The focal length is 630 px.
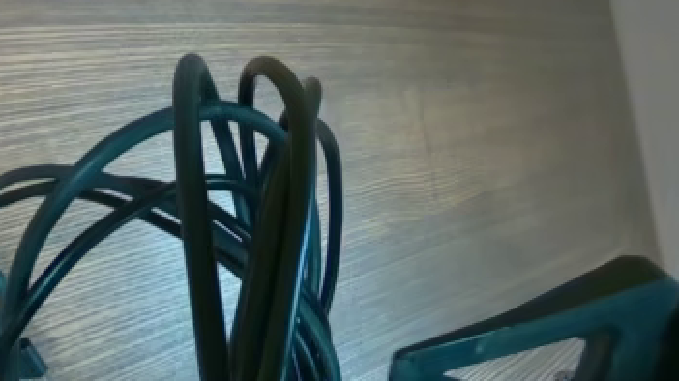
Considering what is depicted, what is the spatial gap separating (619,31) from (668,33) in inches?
2.10

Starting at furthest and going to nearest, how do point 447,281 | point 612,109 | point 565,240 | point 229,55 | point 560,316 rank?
point 612,109
point 565,240
point 447,281
point 229,55
point 560,316

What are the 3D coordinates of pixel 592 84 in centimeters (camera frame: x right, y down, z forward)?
(28.5, -12.0, 78.0)

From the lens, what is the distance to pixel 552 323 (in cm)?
17.9

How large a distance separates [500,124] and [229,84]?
0.313 metres

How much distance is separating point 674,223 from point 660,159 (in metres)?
0.082

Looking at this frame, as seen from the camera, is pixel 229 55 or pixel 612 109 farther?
pixel 612 109

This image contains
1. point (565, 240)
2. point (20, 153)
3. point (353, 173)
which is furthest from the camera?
point (565, 240)

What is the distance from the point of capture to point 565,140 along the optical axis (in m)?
0.701

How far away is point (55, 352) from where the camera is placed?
0.263m

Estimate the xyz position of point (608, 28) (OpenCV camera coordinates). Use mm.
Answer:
(323, -198, 840)

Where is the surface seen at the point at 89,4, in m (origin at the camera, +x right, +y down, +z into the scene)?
(-0.125, -0.093, 0.303)

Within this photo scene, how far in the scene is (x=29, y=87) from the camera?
27.3 centimetres

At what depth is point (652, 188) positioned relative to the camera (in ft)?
2.842

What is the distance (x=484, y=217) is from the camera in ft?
1.831

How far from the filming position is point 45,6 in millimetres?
285

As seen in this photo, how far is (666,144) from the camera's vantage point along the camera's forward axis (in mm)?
848

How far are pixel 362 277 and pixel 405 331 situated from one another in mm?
59

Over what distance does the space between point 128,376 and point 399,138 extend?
0.897 ft

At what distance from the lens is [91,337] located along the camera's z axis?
27.8 cm

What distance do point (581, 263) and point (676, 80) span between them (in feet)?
0.957

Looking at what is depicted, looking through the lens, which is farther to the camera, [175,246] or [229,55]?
[229,55]

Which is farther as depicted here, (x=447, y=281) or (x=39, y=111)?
(x=447, y=281)
